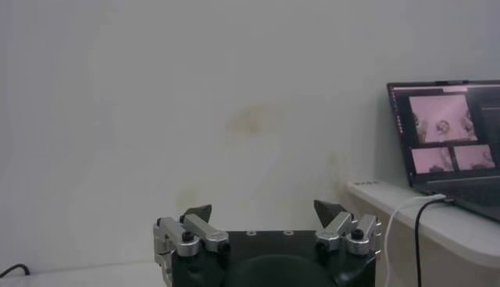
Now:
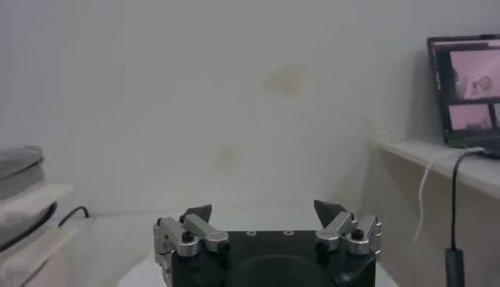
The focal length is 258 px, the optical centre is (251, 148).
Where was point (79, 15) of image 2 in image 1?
[32, 55]
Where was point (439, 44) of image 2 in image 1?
[398, 89]
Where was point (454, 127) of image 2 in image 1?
[417, 170]
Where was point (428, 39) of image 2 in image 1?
[388, 84]
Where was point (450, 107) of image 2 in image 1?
[412, 150]
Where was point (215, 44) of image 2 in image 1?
[176, 87]
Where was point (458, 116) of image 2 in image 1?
[420, 159]
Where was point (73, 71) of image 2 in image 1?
[23, 112]
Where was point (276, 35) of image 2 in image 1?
[240, 78]
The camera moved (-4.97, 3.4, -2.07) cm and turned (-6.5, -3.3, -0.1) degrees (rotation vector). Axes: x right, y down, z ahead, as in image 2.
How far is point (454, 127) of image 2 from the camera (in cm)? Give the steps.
Match in image 1: (417, 170)
Lens distortion: small
Corrected for the turn = (417, 170) rotated by (6.5, 3.3, 0.1) degrees = (438, 141)
Parallax in x = 438 − 454 = -16 px
Pixels from centre = 438 − 251 = 187 px
Depth = (focal length × move right − pixels from centre × move ahead) / parallax = (258 × (-4.97) − 187 × (-2.07)) / (-16) = (-1282.26 − (-387.09)) / (-16) = -895.17 / (-16) = 55.9 cm
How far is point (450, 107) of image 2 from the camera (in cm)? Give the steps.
Match in image 1: (412, 150)
Lens distortion: small
Corrected for the turn = (412, 150) rotated by (6.5, 3.3, 0.1) degrees = (434, 120)
Parallax in x = 434 − 450 = -16 px
Pixels from centre = 434 − 251 = 183 px
Depth = (focal length × move right − pixels from centre × move ahead) / parallax = (258 × (-4.97) − 183 × (-2.07)) / (-16) = (-1282.26 − (-378.81)) / (-16) = -903.45 / (-16) = 56.5 cm
